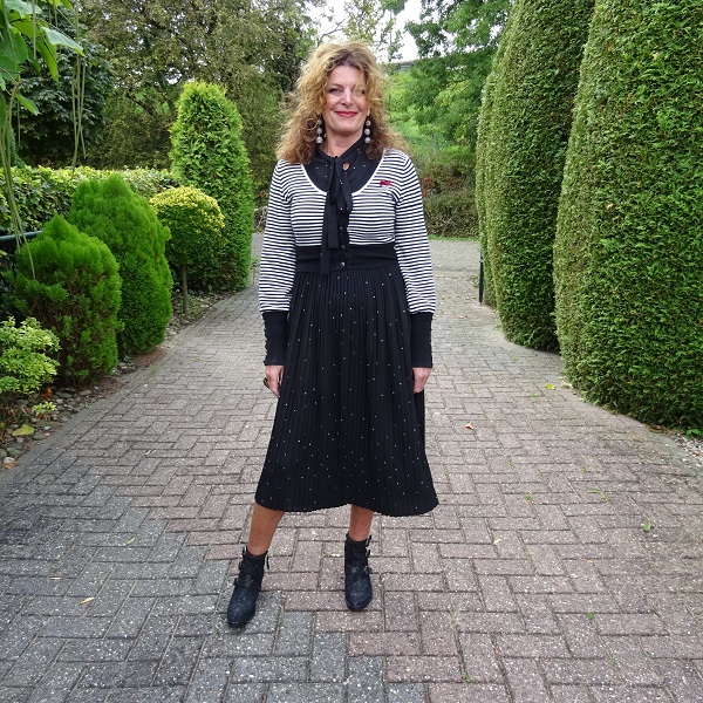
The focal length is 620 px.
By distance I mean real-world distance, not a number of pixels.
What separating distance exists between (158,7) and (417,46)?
24.1 ft

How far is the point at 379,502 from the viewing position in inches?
90.4

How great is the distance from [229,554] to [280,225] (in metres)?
1.56

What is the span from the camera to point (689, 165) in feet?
12.7

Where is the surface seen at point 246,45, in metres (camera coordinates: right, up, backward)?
(-3.07, 8.96, -18.03)

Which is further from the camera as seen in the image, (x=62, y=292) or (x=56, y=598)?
(x=62, y=292)

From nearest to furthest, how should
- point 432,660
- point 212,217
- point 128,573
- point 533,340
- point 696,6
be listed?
point 432,660, point 128,573, point 696,6, point 533,340, point 212,217

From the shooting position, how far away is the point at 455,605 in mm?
2514

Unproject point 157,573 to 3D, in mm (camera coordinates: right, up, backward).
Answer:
(-850, -973, -2703)

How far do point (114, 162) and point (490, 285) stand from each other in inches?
598

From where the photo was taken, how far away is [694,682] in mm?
2113

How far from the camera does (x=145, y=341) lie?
5.98 metres

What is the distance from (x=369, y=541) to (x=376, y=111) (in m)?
1.71

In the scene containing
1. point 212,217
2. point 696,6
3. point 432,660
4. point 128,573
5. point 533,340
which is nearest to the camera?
point 432,660

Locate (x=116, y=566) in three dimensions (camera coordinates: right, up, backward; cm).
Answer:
(-105, -96, -275)

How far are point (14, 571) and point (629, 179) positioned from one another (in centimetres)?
420

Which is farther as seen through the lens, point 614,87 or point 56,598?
point 614,87

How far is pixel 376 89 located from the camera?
2.18 meters

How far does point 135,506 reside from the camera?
327 centimetres

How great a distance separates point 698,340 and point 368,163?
2.97 m

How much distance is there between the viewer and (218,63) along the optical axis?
17062 millimetres

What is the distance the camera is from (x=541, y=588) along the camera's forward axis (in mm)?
2619
